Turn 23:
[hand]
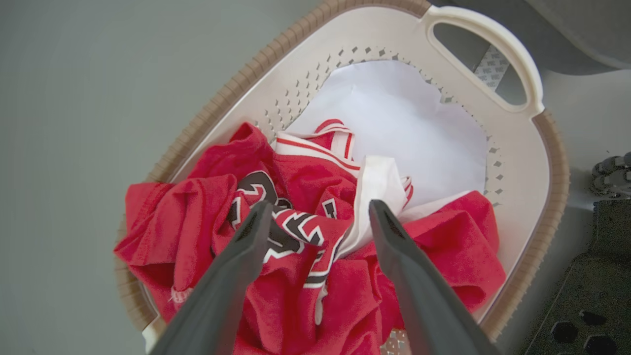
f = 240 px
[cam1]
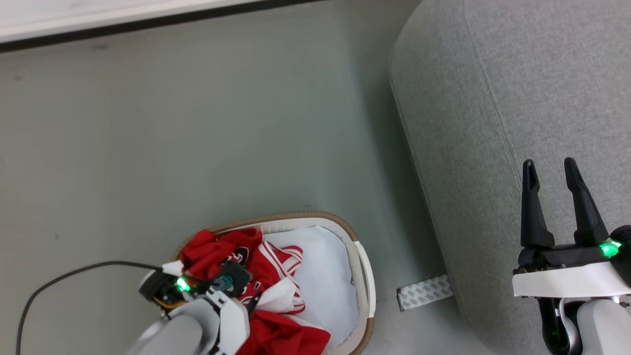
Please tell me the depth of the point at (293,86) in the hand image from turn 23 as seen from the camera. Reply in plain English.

Roughly 20 centimetres from the viewpoint.

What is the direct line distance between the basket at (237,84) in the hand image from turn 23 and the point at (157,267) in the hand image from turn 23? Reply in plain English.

About 12 centimetres, straight-line.

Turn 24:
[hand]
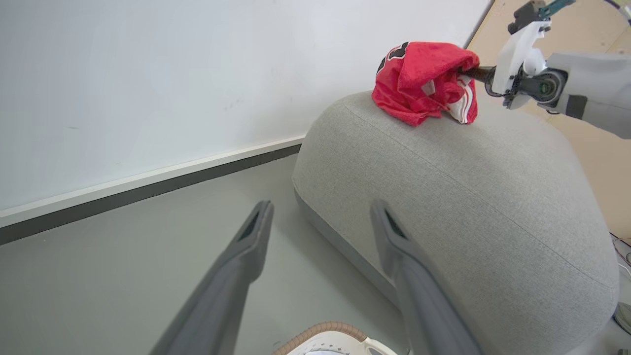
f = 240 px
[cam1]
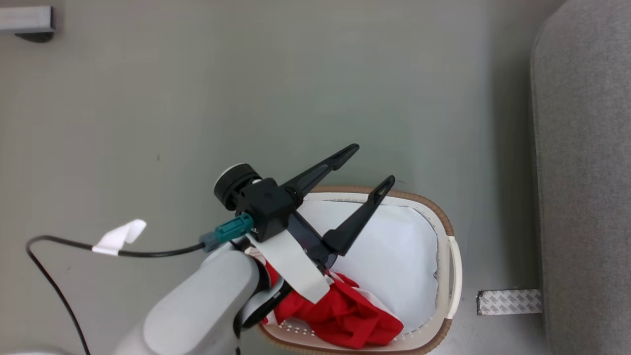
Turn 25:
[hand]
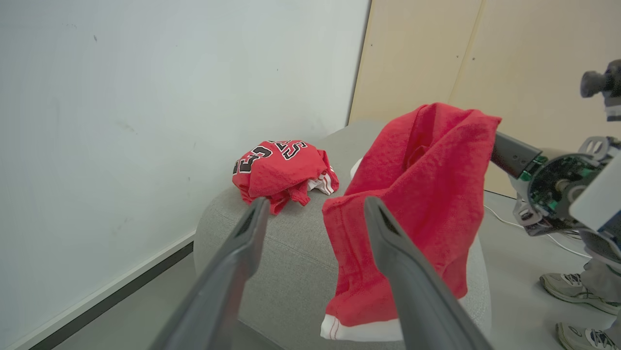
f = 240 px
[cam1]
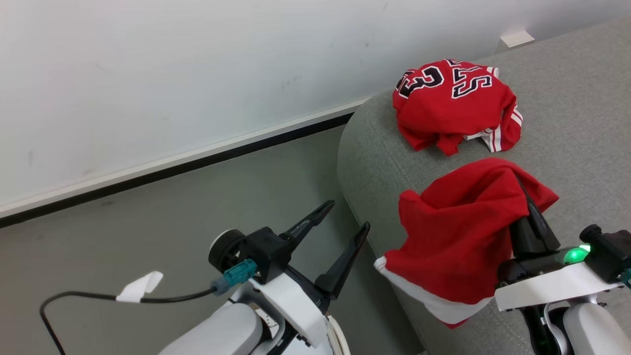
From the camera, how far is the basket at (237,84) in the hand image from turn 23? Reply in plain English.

Somewhere near 16 centimetres.

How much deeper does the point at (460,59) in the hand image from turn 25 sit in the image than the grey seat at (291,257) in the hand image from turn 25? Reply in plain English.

It's 76 centimetres farther away.

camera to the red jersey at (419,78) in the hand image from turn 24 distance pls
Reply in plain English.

About 36 centimetres.

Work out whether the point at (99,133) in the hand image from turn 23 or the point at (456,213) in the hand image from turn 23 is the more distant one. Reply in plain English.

The point at (99,133) in the hand image from turn 23, it's more distant.

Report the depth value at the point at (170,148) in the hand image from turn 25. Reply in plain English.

The depth is 58 centimetres.

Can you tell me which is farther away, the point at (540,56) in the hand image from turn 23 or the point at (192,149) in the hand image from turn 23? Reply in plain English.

The point at (540,56) in the hand image from turn 23 lies farther out.

